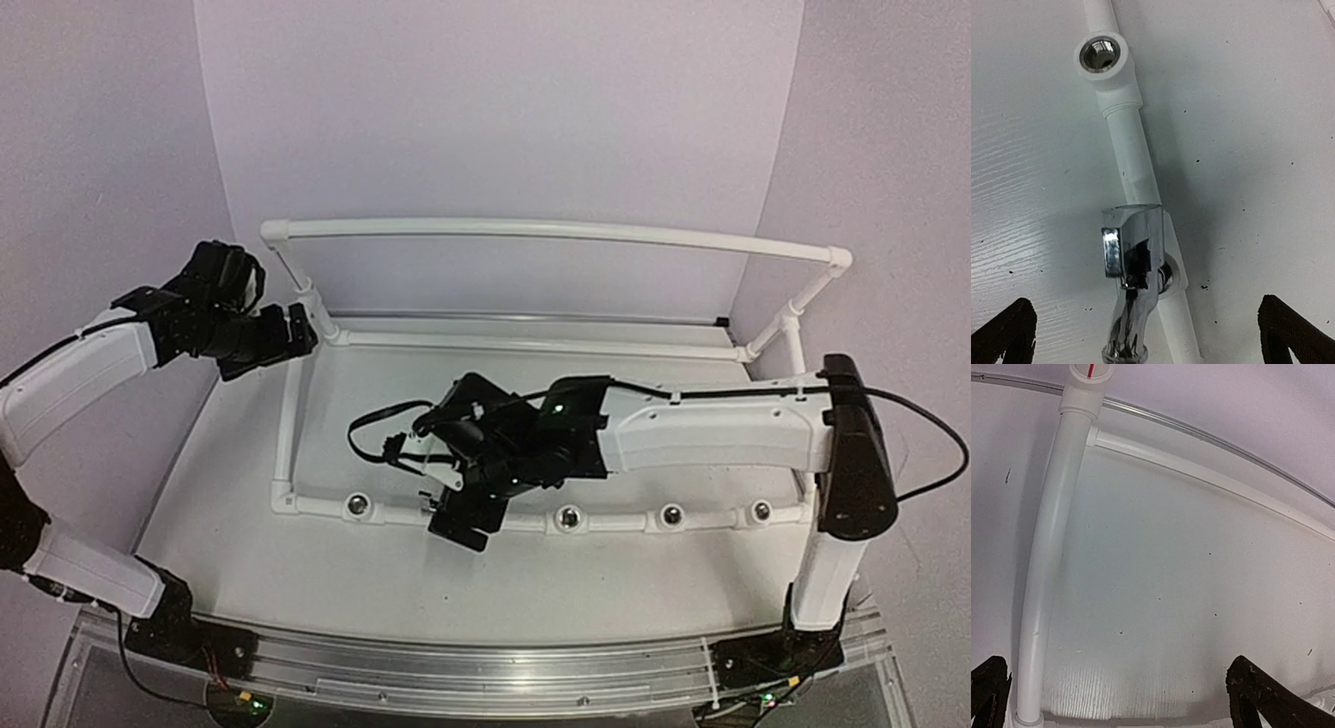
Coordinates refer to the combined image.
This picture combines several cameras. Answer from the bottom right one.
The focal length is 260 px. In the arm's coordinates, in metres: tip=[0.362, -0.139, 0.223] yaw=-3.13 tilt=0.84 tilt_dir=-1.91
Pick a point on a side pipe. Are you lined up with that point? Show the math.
Side pipe: at (1047, 576)
Where the gripper would land if it went straight down: (1055, 640)
Gap right in the image ≈ -0.022 m
Gap up in the image ≈ 0.056 m
Image right, in the arm's axes = (cos(yaw), sin(yaw)) = (cos(-3.13), sin(-3.13)) = (-1.000, -0.012)
Image up, in the arm's axes = (-sin(yaw), cos(yaw)) = (0.012, -1.000)
Move = gap right × image right + gap up × image up = -0.022 × (-1.000, -0.012) + 0.056 × (0.012, -1.000) = (0.023, -0.056) m
Goal = tip + move = (0.362, -0.139) + (0.023, -0.056) = (0.385, -0.195) m
Length of the move = √(0.023² + (-0.056)²) = 0.061 m
Lined up (within 0.02 m)? 0.061 ≥ 0.02, so no
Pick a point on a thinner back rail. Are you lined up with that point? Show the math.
Thinner back rail: at (1217, 478)
Where the gripper would land if it went straight down: (1055, 640)
Gap right in the image ≈ 0.261 m
Gap up in the image ≈ 0.268 m
Image right, in the arm's axes = (cos(yaw), sin(yaw)) = (cos(-3.13), sin(-3.13)) = (-1.000, -0.012)
Image up, in the arm's axes = (-sin(yaw), cos(yaw)) = (0.012, -1.000)
Move = gap right × image right + gap up × image up = 0.261 × (-1.000, -0.012) + 0.268 × (0.012, -1.000) = (-0.258, -0.271) m
Goal = tip + move = (0.362, -0.139) + (-0.258, -0.271) = (0.104, -0.410) m
Length of the move = √((-0.258)² + (-0.271)²) = 0.374 m
Lined up (within 0.02 m)? 0.374 ≥ 0.02, so no
